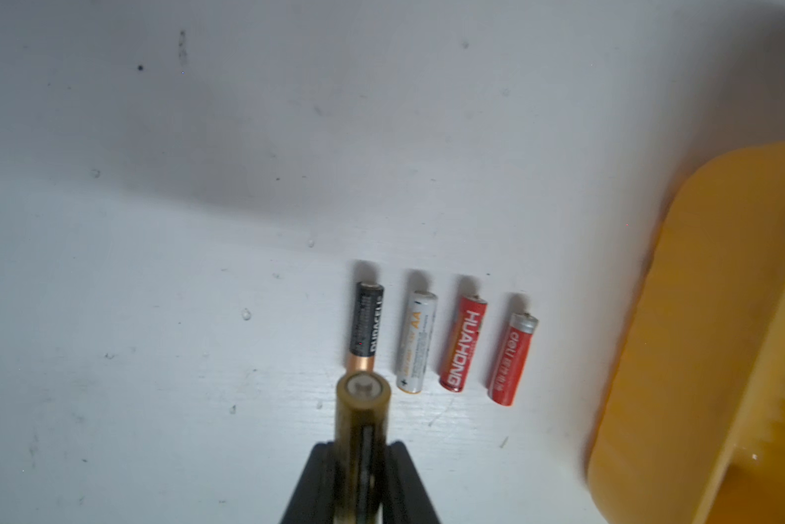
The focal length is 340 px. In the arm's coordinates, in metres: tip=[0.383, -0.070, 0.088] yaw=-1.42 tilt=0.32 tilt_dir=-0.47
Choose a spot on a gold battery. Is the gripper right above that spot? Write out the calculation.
Gold battery: pixel (362, 423)
Spot straight below the gripper: (361, 455)
Offset right in the image ≈ -0.002 m
Offset up in the image ≈ 0.020 m
Image right, in the arm's axes = (cos(yaw), sin(yaw)) = (cos(-1.42), sin(-1.42)) = (0.150, -0.989)
Image up, in the arm's axes = (-sin(yaw), cos(yaw)) = (0.989, 0.150)
Move = offset right · image right + offset up · image up = -0.002 · (0.150, -0.989) + 0.020 · (0.989, 0.150) = (0.019, 0.005) m
New position = tip + move = (0.383, -0.070) + (0.019, 0.005) = (0.402, -0.065) m
Distance to move = √(0.019² + 0.005²) = 0.01965 m
Lined up (within 0.02 m)? 0.01965 < 0.02, so yes
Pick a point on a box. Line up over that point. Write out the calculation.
Box: pixel (715, 334)
Spot straight below the gripper: (361, 455)
Offset right in the image ≈ 0.175 m
Offset up in the image ≈ 0.007 m
Image right, in the arm's axes = (cos(yaw), sin(yaw)) = (cos(-1.42), sin(-1.42)) = (0.150, -0.989)
Image up, in the arm's axes = (-sin(yaw), cos(yaw)) = (0.989, 0.150)
Move = offset right · image right + offset up · image up = 0.175 · (0.150, -0.989) + 0.007 · (0.989, 0.150) = (0.033, -0.172) m
New position = tip + move = (0.383, -0.070) + (0.033, -0.172) = (0.416, -0.242) m
Distance to move = √(0.033² + (-0.172)²) = 0.175 m
Lined up already (within 0.02 m)? 0.175 ≥ 0.02, so no
